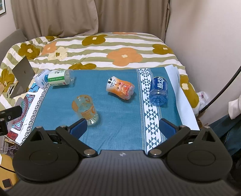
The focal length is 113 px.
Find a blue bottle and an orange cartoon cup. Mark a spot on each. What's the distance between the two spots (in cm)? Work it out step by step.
Blue bottle: pixel (158, 91), depth: about 34.3 cm
Orange cartoon cup: pixel (120, 88), depth: about 35.9 cm
Difference in the image plane: about 12.1 cm
Depth difference = 35.9 - 34.3 = 1.6 cm
Distance = sqrt(difference in the image plane^2 + depth difference^2) = sqrt(12.1^2 + 1.6^2) = 12.2 cm
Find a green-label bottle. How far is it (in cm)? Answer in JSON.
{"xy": [60, 77], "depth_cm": 39.4}
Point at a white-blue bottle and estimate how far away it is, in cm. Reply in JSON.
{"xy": [41, 78], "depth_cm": 39.8}
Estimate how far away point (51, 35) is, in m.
1.28
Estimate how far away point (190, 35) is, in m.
0.78
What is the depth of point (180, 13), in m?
0.82
